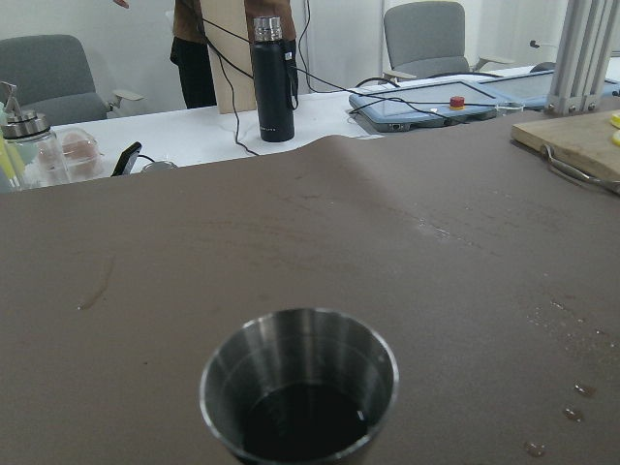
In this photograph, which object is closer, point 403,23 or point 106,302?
point 106,302

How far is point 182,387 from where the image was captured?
0.25 m

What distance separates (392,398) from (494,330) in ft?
0.64

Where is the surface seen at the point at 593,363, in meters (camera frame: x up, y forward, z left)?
(-0.072, 0.250, -0.158)

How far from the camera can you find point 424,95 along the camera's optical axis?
3.320 feet

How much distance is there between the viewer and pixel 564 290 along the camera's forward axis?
1.004 ft

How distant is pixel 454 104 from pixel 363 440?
912mm

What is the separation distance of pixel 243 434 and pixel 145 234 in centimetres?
31.5

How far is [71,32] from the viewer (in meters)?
2.02

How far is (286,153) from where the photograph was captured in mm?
558

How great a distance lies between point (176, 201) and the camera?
18.09 inches

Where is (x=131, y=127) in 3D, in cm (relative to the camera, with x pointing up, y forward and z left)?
(25.2, 105.3, 41.9)

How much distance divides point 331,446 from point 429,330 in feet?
0.56

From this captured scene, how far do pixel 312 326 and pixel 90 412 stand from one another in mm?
179

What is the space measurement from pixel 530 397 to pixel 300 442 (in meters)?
0.16

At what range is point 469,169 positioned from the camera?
48.6 centimetres

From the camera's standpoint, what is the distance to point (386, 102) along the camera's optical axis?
985 mm

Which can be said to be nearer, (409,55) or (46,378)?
(46,378)

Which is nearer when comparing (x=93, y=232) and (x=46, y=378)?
(x=46, y=378)

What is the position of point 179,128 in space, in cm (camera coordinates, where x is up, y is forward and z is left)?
(24.3, 102.5, 29.7)

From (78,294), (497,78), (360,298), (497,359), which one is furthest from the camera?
(497,78)

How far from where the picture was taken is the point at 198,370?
263mm

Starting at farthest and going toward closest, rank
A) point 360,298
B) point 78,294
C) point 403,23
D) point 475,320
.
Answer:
1. point 403,23
2. point 78,294
3. point 360,298
4. point 475,320
